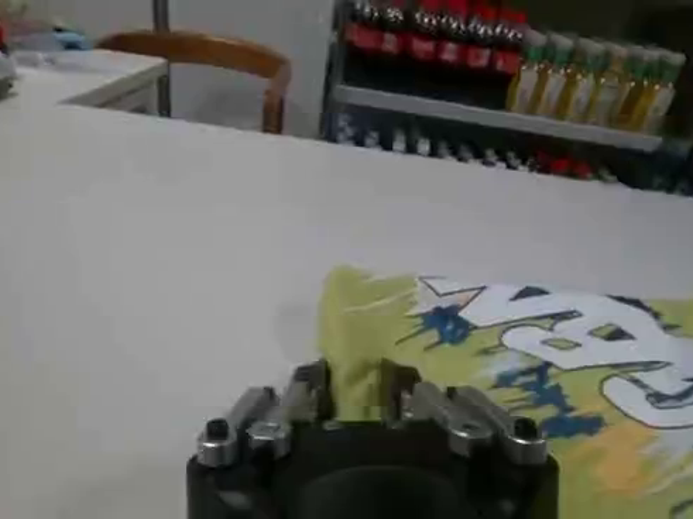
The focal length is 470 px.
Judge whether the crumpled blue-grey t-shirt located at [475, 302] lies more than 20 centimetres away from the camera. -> No crumpled blue-grey t-shirt in view.
How far does the T-shirt located at [553, 367] sit from the spot at [486, 323]? Answer in cm. Just the number. -> 4.2
The spot at [76, 285] is how far from the camera? Answer in cm. Just the number. -> 26.1
Tell me: the spot at [424, 325] or the spot at [34, 196], which is nearer the camera? -> spot at [424, 325]
